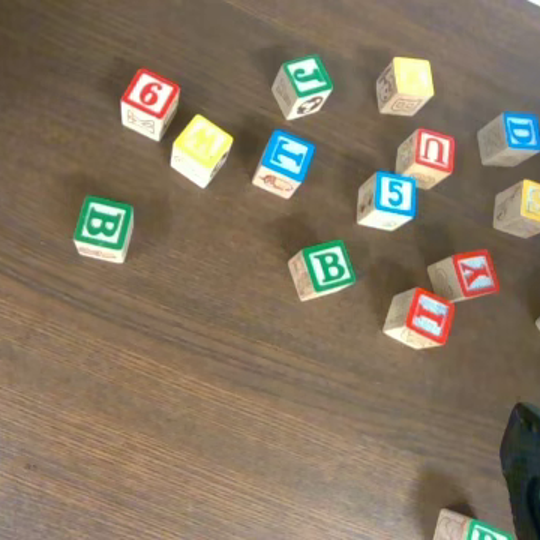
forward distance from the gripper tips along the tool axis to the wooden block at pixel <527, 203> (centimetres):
27.3
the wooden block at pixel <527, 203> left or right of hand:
right
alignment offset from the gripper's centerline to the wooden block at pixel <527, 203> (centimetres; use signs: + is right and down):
(21.8, 4.0)
